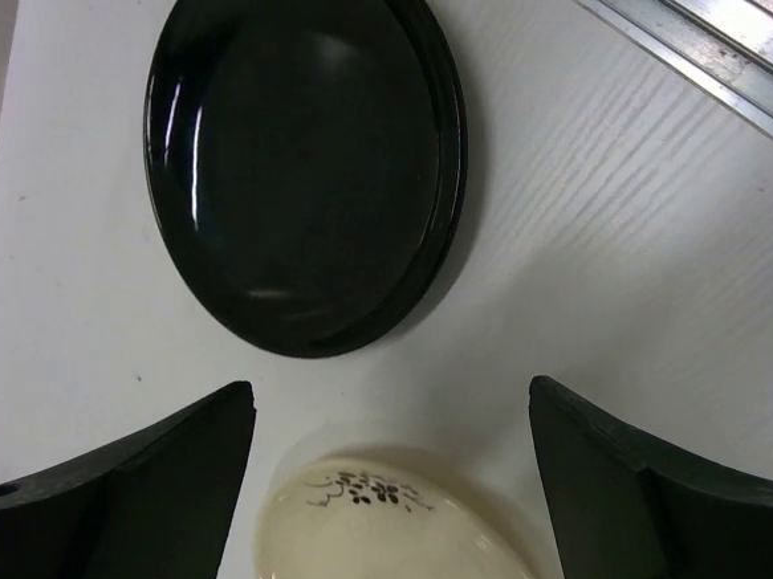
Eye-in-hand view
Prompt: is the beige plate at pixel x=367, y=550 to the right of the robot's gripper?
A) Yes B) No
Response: B

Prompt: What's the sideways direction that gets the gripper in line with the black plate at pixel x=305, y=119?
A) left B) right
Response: A

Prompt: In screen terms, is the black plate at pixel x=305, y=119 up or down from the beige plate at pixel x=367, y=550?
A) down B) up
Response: B

